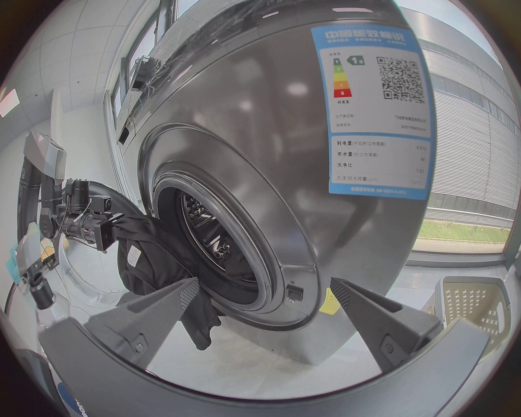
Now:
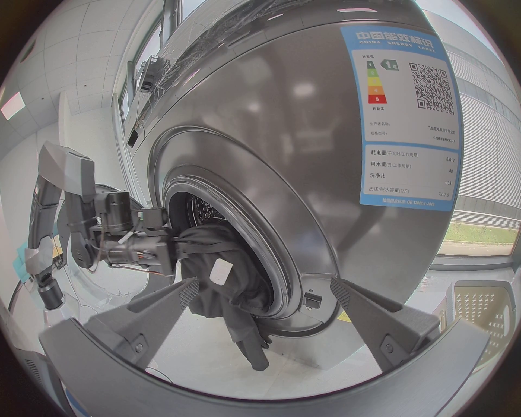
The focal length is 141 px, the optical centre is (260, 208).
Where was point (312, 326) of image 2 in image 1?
[298, 319]
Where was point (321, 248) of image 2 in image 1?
[300, 242]
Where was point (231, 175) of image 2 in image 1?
[215, 171]
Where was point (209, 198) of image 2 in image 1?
[195, 192]
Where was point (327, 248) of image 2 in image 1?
[305, 241]
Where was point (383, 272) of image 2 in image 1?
[359, 265]
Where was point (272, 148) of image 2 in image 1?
[251, 145]
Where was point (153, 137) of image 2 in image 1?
[143, 134]
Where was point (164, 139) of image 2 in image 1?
[153, 135]
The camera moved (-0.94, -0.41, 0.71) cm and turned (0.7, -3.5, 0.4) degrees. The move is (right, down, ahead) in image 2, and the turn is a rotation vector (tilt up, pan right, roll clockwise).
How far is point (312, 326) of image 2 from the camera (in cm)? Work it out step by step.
Match in image 1: (298, 319)
Lens distortion: too large to triangulate
Depth by eye ≈ 17.3 cm
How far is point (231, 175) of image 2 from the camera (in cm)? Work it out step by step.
Match in image 1: (215, 171)
Lens distortion: small
Corrected for the turn = (215, 171) rotated by (-0.7, 3.5, -0.4) degrees = (224, 174)
Parallax in x = 224 - 231 = -7 px, too small to triangulate
Depth by eye ≈ 13.1 cm
